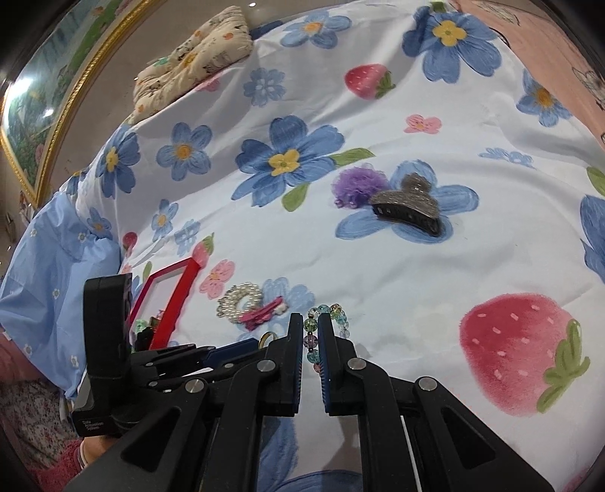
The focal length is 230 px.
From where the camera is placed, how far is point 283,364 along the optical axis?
3.20 inches

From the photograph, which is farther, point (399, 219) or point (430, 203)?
point (399, 219)

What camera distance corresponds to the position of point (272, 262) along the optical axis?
0.32 meters

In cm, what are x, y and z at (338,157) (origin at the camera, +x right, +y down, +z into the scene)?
(6.2, -20.2, 42.7)

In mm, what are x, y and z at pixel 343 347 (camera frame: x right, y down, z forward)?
(15, 37, 93)

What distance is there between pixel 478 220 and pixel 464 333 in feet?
0.42

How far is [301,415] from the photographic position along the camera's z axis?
0.16 meters

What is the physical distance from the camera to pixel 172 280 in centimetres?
47.2

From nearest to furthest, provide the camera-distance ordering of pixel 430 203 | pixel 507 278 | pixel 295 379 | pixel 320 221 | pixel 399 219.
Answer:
pixel 295 379 < pixel 507 278 < pixel 430 203 < pixel 399 219 < pixel 320 221

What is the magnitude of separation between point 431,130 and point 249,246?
1.326 feet

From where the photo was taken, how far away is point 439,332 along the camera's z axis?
155mm

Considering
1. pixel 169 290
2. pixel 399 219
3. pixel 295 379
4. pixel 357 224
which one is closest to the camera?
pixel 295 379

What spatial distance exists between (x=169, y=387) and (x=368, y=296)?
0.19 metres

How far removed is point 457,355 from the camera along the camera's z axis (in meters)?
0.13

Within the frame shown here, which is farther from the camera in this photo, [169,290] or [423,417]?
[169,290]

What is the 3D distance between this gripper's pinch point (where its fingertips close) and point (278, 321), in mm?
127

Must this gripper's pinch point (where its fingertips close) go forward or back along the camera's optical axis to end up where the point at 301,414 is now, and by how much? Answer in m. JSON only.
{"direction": "forward", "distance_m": 0.031}

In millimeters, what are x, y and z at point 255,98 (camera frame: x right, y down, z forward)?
(-130, -403, 472)

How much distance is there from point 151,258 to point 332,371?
726mm

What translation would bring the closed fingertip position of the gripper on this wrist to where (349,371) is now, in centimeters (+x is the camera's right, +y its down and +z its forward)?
(1.4, 0.3, -5.5)

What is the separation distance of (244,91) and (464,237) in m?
0.57

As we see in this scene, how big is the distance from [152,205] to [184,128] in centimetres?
27.7

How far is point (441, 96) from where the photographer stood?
337 millimetres

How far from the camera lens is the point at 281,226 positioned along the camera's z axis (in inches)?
14.39

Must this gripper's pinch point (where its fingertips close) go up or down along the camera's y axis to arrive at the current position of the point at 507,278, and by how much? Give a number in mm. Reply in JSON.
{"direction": "up", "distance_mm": 20}

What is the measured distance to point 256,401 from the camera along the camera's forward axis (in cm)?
6.0

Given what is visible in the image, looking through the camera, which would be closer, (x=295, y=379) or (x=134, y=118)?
(x=295, y=379)
